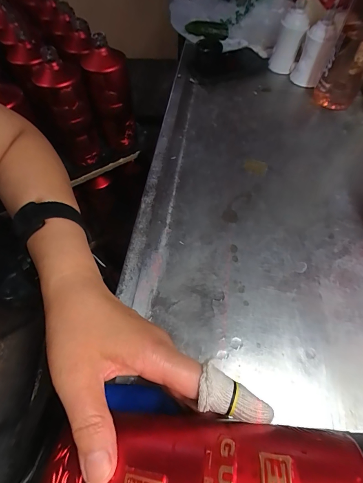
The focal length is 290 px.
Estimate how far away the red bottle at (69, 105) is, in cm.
54.7
